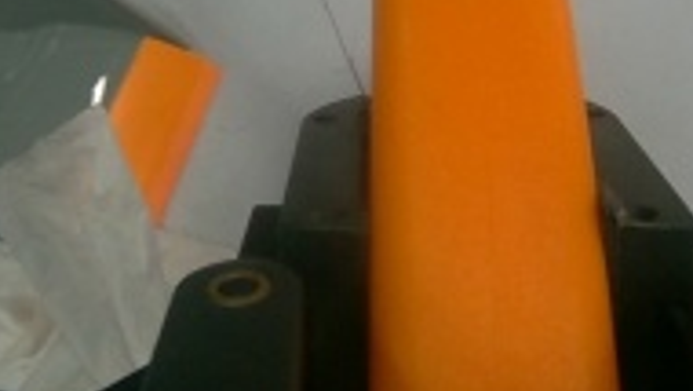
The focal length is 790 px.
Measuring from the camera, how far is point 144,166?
0.503 ft

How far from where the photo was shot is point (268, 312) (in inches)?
2.79

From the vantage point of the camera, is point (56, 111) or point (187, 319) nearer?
point (187, 319)

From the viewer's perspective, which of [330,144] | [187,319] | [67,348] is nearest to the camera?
[187,319]

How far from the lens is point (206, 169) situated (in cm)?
15.7

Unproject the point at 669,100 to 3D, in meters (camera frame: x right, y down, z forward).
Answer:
(0.068, -0.020, 0.162)

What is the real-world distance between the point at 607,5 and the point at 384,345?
12.2 cm

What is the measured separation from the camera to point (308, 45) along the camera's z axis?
0.549 feet

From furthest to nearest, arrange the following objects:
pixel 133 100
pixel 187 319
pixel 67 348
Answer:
pixel 133 100 > pixel 67 348 > pixel 187 319

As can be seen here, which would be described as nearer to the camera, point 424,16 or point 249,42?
point 424,16

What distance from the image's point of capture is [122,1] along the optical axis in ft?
0.561

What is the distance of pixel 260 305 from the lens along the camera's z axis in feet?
0.237

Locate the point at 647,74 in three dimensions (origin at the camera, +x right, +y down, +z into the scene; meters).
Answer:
(0.064, -0.026, 0.164)

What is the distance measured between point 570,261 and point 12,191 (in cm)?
11.0

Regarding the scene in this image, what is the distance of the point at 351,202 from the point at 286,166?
0.075m

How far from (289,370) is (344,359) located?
0.73 inches

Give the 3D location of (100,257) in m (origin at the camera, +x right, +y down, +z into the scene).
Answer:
(-0.043, 0.010, 0.141)

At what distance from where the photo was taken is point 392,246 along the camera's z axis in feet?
0.263

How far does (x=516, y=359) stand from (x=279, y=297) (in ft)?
0.074

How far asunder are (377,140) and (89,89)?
95 mm

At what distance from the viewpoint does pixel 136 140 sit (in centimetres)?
15.7

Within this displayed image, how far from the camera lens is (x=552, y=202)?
8.0 cm

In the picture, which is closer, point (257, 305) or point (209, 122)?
point (257, 305)
